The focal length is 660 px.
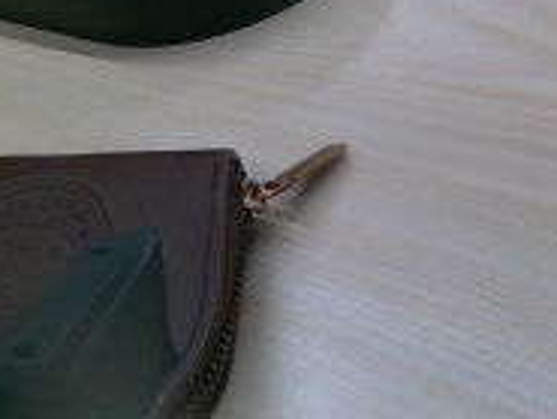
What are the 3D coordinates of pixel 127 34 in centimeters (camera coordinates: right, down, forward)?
(-5.3, -6.2, 24.0)

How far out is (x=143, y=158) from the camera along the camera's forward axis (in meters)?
0.175

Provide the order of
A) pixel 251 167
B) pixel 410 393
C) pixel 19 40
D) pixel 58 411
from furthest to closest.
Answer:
pixel 19 40 → pixel 251 167 → pixel 410 393 → pixel 58 411

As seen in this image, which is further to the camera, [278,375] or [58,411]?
[278,375]

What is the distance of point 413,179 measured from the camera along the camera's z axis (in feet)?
0.587

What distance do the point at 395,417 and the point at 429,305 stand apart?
0.029 m

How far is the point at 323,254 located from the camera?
17.3cm

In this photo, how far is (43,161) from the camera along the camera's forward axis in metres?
0.182

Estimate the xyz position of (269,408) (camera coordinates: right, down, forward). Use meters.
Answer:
(-0.002, 0.046, 0.152)

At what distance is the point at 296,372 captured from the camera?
15.6 centimetres

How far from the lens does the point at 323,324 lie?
16.1 cm

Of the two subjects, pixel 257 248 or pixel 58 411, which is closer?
pixel 58 411

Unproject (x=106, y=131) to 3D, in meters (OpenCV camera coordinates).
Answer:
(-0.056, -0.026, 0.222)

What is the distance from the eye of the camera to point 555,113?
0.589 ft

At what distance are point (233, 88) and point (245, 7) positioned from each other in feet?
0.106

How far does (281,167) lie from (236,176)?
0.028 meters

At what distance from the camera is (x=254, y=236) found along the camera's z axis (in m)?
0.182

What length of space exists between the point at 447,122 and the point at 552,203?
0.040m

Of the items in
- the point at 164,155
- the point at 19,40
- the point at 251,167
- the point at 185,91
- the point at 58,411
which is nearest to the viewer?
the point at 58,411

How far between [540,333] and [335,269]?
0.053 m

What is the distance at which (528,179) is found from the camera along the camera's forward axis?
0.170 metres

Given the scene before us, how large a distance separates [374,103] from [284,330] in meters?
0.077

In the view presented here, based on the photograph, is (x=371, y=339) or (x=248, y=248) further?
(x=248, y=248)
